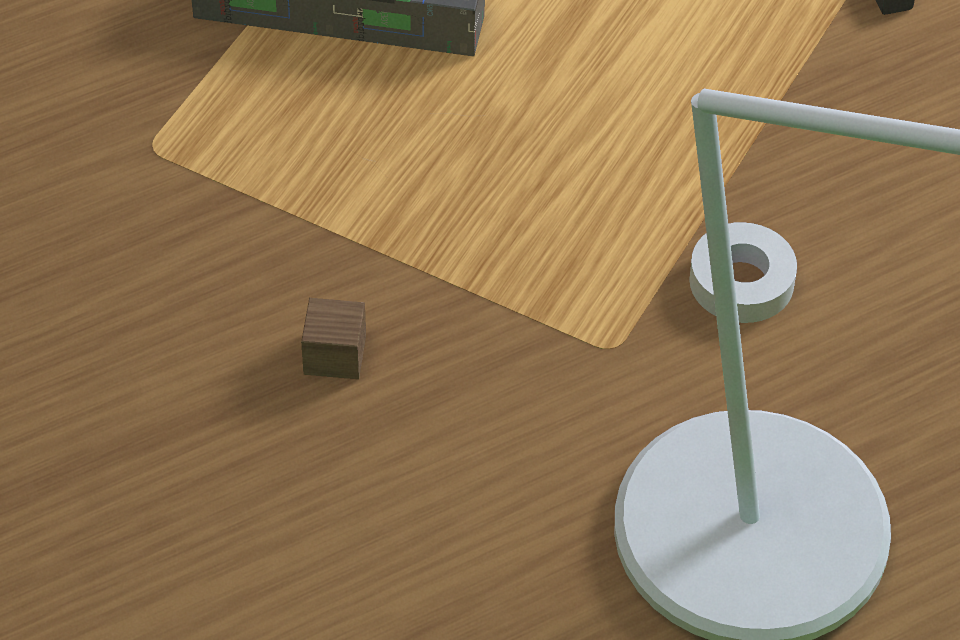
Is the surface at (690,579) further away from the camera than the surface at (480,127)? -> no
Tell me how far into the scene the cube at (333,338) sits, measured from the camera. (in feet) -> 5.4
The cube at (333,338) is how far from the surface at (690,579)? (in feet) -> 0.9
How distant is the surface at (222,92) from the surface at (717,33)? (in feet) -> 1.1
